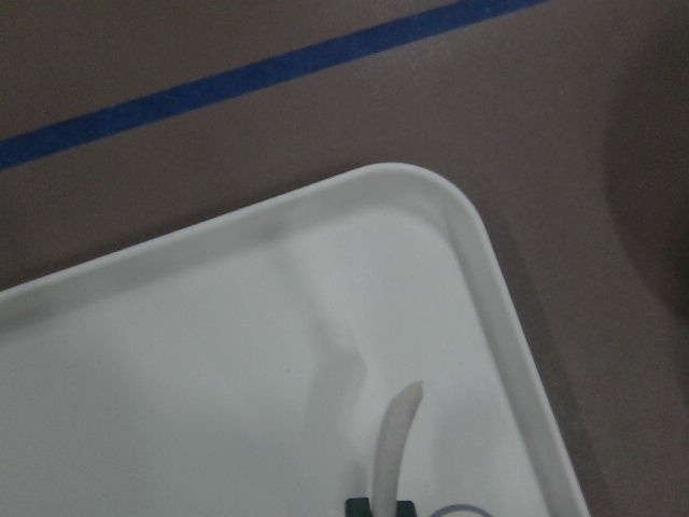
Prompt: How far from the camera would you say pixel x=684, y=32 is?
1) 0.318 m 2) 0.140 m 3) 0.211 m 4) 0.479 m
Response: 3)

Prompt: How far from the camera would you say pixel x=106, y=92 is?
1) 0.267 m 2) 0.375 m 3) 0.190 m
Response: 3)

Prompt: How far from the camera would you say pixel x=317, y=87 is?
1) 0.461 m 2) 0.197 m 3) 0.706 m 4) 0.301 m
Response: 2)

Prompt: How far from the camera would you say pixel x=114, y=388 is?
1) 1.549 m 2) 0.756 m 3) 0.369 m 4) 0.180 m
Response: 4)

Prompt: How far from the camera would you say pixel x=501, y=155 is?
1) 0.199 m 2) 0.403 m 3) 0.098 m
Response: 1)

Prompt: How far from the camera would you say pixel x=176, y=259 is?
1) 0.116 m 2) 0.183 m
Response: 2)

